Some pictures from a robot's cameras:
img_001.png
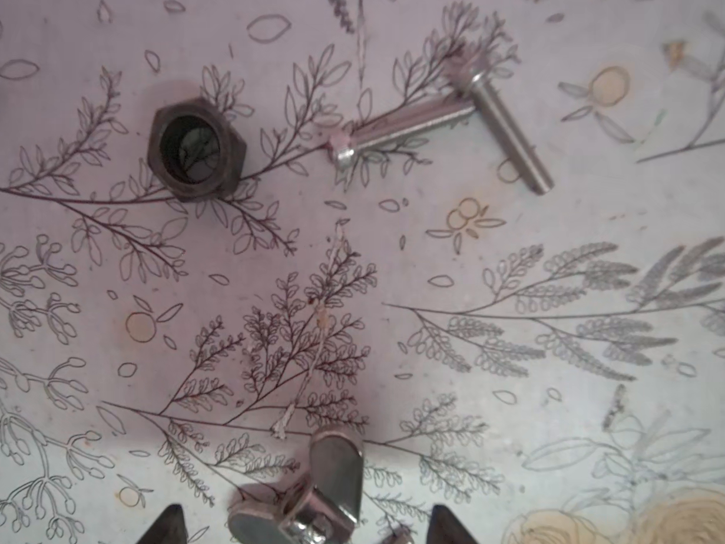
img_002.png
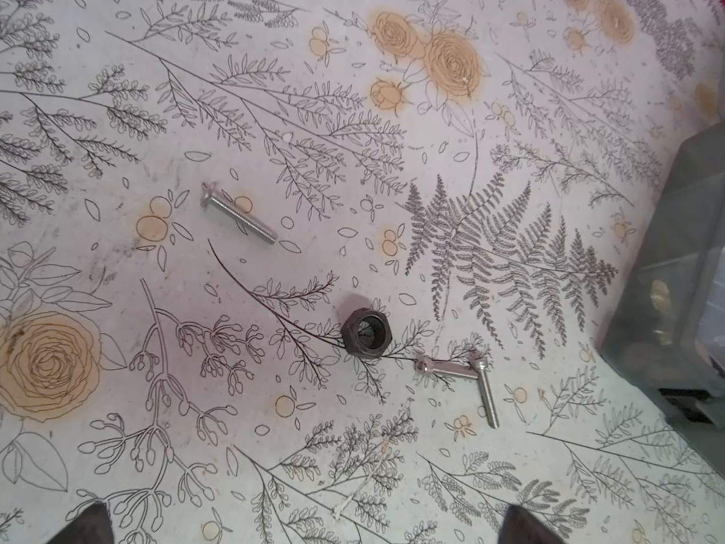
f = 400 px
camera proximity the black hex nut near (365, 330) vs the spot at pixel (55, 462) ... the spot at pixel (55, 462)
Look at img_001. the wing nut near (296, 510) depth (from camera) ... 11.4cm
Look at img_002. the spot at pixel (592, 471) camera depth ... 23.9cm
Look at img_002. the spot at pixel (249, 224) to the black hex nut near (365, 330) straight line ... 7.4cm
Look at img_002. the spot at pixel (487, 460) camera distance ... 21.0cm
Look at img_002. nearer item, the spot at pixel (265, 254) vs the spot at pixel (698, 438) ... the spot at pixel (265, 254)
